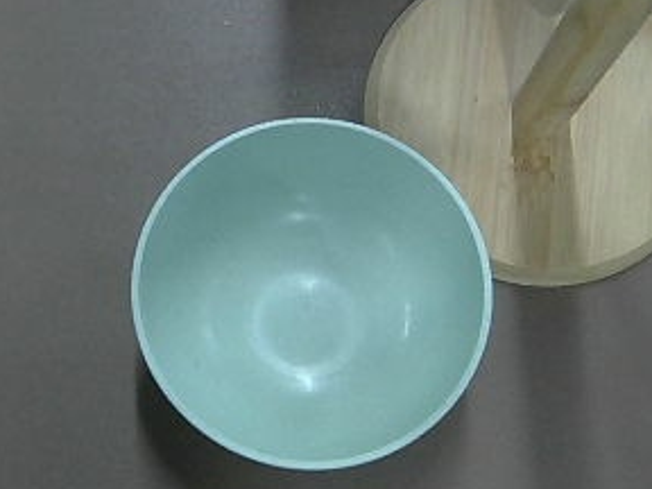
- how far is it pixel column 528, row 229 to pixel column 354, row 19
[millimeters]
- 125 millimeters
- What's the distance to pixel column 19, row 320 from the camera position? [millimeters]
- 440 millimeters
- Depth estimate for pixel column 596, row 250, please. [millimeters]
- 451 millimeters
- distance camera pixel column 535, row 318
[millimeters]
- 452 millimeters
